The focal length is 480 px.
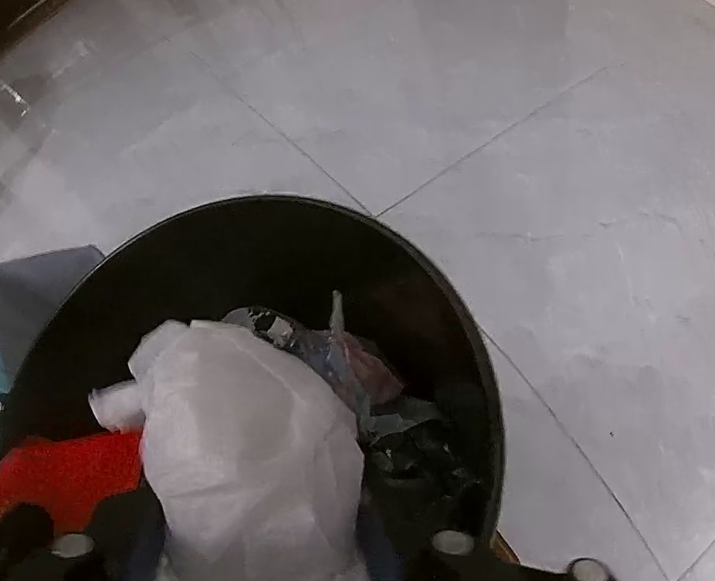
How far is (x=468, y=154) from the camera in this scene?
2.250 feet

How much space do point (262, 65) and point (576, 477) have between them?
976 millimetres

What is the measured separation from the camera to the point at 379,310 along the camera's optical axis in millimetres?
218

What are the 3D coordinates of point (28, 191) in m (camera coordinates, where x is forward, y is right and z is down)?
(0.982, -0.820, -0.278)

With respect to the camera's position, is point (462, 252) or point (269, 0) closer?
point (462, 252)

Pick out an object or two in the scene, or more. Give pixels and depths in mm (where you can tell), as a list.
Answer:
- red wrapper (66, 471)
- crumpled white plastic bag (249, 440): 97 mm
- bin (273, 206): 206 mm

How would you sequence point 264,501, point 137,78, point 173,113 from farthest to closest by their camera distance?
point 137,78 → point 173,113 → point 264,501

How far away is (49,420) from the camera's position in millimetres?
189

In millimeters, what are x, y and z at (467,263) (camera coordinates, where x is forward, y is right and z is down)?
(588, 139, -35)

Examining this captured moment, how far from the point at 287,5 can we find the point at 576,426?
47.76 inches

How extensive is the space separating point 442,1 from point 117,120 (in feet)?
2.752

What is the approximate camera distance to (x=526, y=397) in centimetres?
48.6

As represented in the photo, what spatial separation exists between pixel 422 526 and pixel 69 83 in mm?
1730

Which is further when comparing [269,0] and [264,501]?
[269,0]

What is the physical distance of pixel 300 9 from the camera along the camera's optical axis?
1.092 metres

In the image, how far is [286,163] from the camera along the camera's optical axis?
2.499ft

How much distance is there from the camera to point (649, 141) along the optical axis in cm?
63.2

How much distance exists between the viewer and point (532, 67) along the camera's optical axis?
0.771 metres
